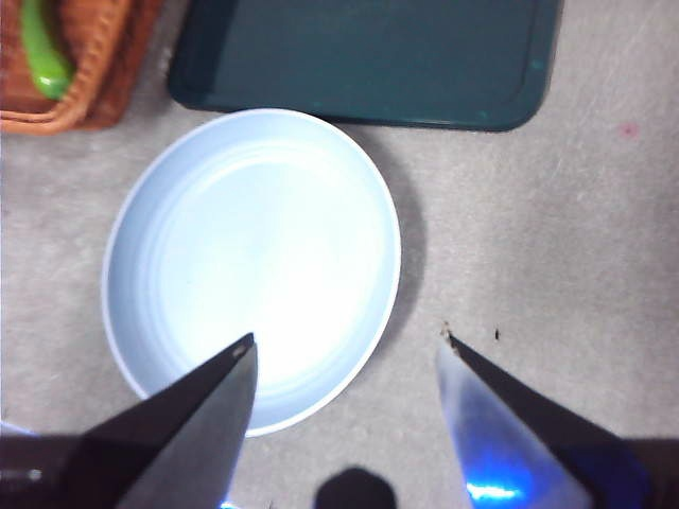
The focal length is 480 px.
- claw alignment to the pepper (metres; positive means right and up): (-0.23, 0.08)
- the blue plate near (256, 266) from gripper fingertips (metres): 0.19
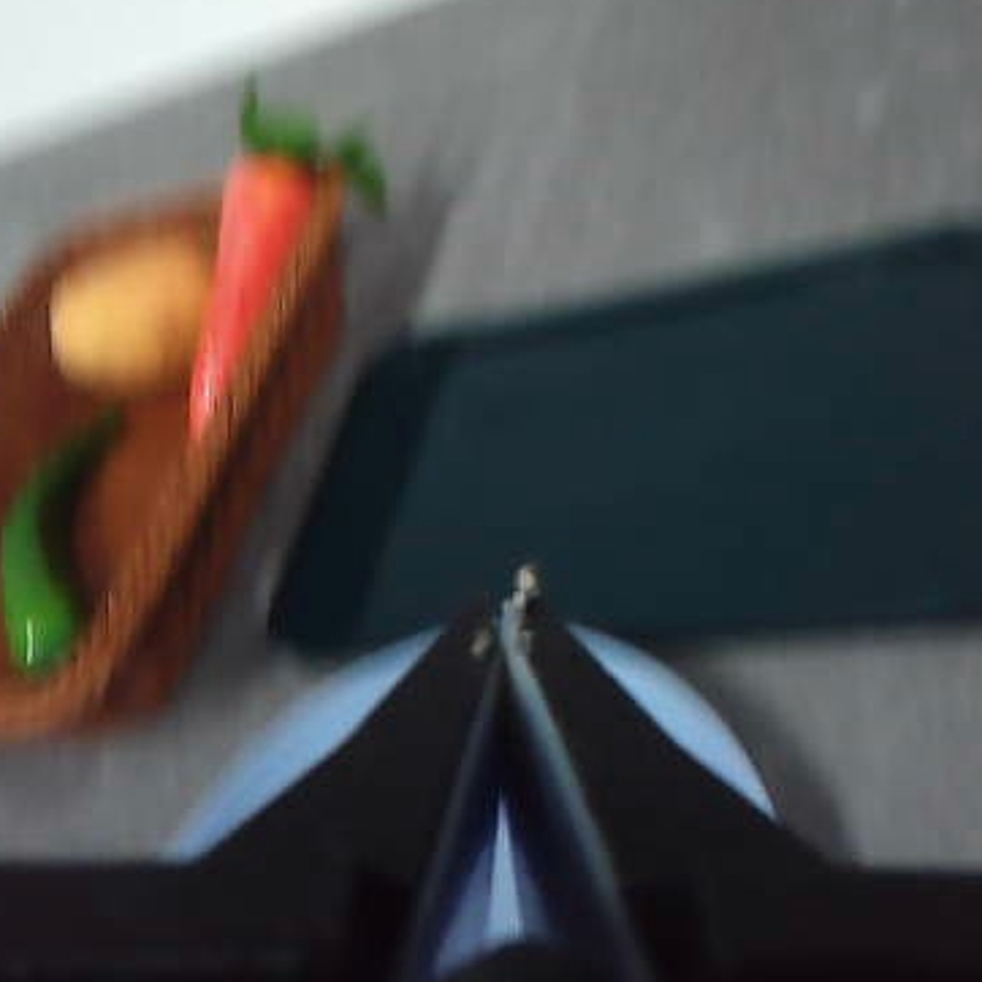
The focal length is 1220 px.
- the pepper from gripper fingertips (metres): 0.40
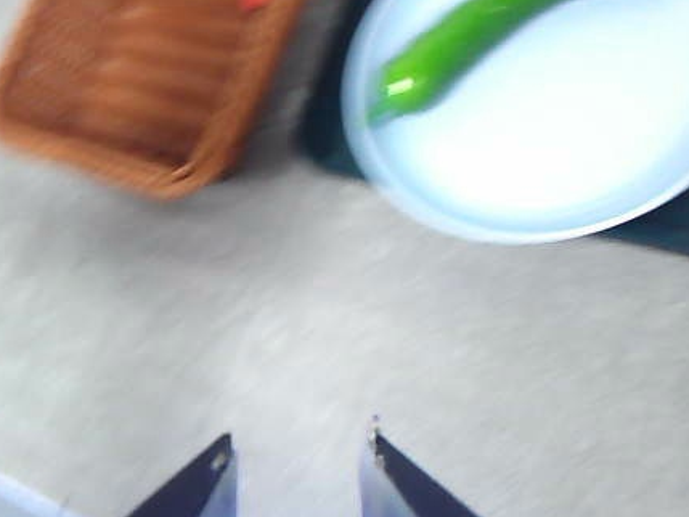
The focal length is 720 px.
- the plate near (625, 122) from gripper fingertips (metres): 0.31
